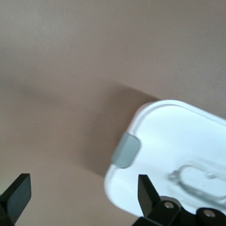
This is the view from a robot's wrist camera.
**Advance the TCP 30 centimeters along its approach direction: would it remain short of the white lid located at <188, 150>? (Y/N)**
N.

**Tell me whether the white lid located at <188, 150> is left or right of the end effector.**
To bring the tool in line with the white lid located at <188, 150>, nudge it right.

